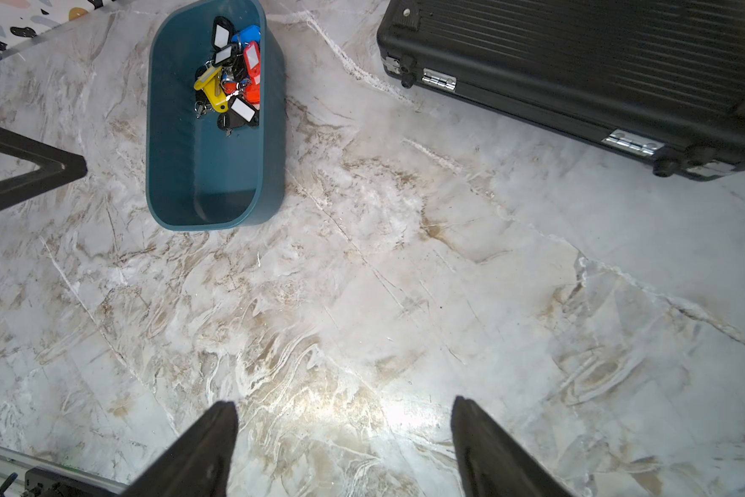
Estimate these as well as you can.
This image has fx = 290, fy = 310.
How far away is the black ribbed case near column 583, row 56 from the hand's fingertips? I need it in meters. 0.281 m
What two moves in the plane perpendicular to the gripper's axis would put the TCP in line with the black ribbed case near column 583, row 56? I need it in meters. 0.174 m right, then 0.115 m up
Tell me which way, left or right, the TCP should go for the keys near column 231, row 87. left
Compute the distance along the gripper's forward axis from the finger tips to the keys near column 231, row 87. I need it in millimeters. 356 mm
